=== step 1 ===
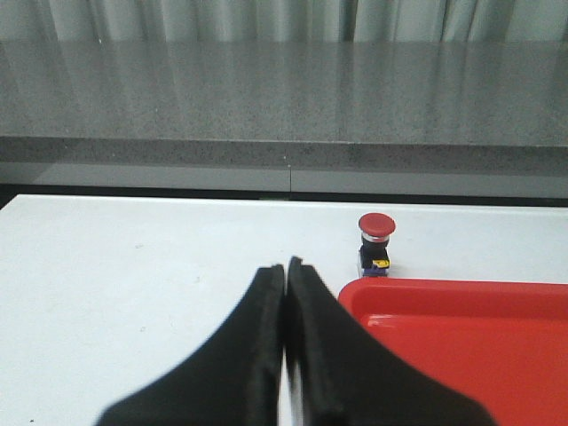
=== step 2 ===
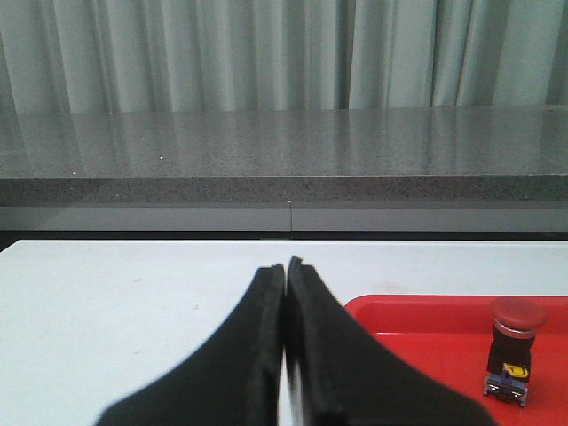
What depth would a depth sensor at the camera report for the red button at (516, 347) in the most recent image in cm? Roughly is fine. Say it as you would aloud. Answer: thirty-three centimetres
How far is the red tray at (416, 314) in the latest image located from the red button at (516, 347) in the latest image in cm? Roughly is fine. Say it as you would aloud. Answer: eleven centimetres
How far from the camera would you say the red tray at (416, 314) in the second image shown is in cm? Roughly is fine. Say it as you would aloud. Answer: forty-three centimetres
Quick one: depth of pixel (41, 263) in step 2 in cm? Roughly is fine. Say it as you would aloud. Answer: sixty centimetres
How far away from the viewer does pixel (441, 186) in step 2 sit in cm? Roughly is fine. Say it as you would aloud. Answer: sixty centimetres
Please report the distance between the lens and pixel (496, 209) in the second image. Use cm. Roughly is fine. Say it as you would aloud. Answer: sixty centimetres
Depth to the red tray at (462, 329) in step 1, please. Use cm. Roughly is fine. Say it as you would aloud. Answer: forty-three centimetres
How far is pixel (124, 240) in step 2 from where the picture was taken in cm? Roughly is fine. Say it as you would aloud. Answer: sixty-six centimetres
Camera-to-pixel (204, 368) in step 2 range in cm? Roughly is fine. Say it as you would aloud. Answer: seven centimetres
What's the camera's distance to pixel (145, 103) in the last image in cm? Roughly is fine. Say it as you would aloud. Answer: one hundred twenty-three centimetres
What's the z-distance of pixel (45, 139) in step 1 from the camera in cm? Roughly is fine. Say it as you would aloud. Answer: sixty-two centimetres
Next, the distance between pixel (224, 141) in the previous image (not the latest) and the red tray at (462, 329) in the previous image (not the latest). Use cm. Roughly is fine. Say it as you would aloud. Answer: thirty-seven centimetres
